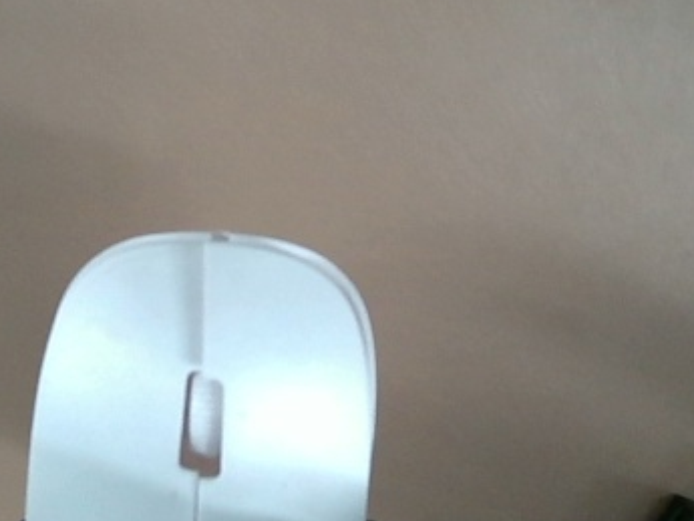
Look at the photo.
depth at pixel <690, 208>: 262 millimeters
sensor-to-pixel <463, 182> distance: 256 millimeters
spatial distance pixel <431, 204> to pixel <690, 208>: 81 millimeters
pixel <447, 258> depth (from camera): 262 millimeters
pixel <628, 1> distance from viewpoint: 246 millimeters
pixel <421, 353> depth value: 269 millimeters
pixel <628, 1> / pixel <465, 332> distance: 112 millimeters
